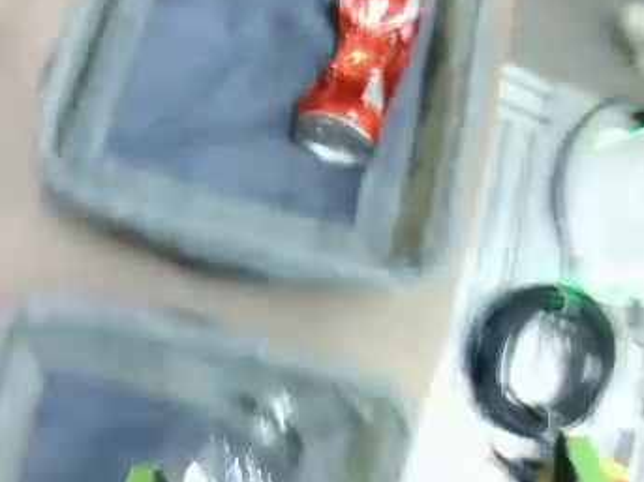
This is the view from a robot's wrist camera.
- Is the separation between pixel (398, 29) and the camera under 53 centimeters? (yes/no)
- yes
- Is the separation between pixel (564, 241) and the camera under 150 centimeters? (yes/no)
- yes
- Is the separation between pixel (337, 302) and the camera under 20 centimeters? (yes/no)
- no
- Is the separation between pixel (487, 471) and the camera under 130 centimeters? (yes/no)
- yes
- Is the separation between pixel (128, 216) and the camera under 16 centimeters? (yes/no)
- no
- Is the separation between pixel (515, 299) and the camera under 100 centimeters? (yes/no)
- yes
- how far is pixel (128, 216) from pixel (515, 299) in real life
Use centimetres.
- 39.7 centimeters
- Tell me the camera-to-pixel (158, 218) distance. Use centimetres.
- 31.2 centimeters
